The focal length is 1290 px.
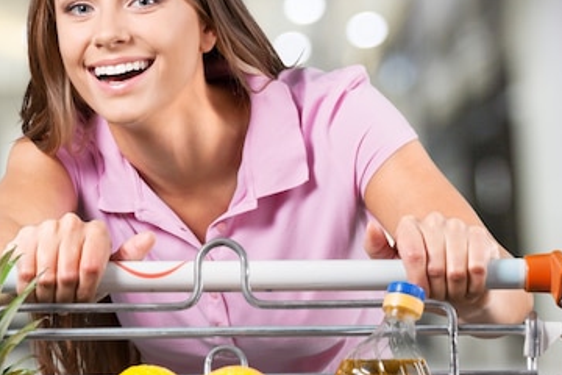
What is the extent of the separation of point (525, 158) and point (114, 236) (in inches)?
305

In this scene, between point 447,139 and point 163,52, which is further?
point 447,139

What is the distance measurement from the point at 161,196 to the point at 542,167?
7707 millimetres

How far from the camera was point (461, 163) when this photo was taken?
936 centimetres

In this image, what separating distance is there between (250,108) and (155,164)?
7.9 inches

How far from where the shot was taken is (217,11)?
220 cm

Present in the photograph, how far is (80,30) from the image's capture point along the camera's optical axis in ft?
6.42

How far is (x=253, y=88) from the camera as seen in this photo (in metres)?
2.27

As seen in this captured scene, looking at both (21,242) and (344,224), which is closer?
(21,242)

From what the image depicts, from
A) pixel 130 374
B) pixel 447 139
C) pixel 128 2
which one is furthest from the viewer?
pixel 447 139

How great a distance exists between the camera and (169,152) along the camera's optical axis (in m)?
2.20

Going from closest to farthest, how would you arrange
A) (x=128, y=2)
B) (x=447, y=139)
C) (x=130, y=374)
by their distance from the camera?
(x=130, y=374), (x=128, y=2), (x=447, y=139)

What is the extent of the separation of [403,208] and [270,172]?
0.86ft

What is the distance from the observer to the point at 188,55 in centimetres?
212

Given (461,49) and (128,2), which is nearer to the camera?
(128,2)

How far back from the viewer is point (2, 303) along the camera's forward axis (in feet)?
5.27

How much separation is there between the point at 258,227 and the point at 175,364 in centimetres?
27

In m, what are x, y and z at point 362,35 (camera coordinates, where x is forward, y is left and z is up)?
(9.48, -0.60, 1.12)

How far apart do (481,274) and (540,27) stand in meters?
8.58

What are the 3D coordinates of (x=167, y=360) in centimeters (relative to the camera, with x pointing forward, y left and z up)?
(203, 18, -27)

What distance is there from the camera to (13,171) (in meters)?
2.08

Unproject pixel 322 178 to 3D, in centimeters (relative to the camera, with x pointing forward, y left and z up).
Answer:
(215, -7, 1)

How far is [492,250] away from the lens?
1.45 meters
